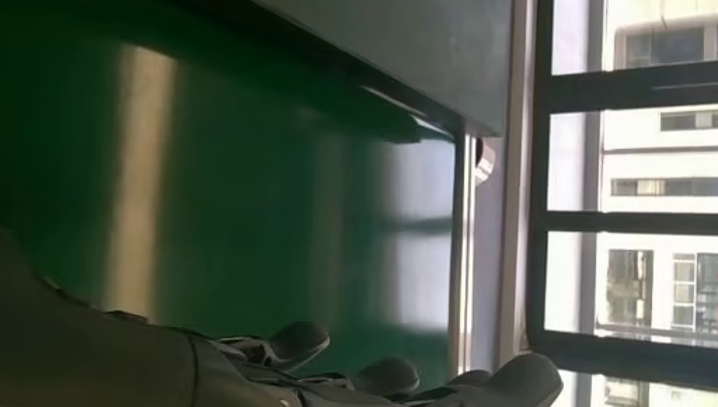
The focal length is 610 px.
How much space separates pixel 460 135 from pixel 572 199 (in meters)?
2.062

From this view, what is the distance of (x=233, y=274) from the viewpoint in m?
0.375

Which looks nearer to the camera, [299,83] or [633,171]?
[299,83]

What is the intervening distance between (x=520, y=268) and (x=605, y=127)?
0.758 meters

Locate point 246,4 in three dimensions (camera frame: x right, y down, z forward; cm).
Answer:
(-5.9, -10.5, 32.5)

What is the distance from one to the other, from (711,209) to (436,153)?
2168mm

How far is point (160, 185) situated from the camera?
12.90 inches

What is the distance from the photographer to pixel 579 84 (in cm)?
249.2

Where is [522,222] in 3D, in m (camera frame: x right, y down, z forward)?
(0.660, 0.077, 2.403)

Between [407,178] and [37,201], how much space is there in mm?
343

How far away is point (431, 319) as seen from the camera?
2.006 ft

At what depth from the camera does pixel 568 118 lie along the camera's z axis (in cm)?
253.8

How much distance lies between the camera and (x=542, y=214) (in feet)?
8.212

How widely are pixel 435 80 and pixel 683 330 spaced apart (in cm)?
229.0

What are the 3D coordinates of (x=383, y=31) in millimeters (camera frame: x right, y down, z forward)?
(18, -122, 432)

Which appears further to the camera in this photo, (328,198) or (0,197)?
(328,198)

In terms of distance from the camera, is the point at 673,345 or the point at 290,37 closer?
the point at 290,37

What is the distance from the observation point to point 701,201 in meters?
2.348

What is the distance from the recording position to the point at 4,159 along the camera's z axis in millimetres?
260

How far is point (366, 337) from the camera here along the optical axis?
20.06 inches

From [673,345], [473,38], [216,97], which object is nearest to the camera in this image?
[216,97]

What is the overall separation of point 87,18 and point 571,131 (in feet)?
8.191

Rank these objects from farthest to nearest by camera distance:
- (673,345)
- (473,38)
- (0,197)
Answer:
1. (673,345)
2. (473,38)
3. (0,197)
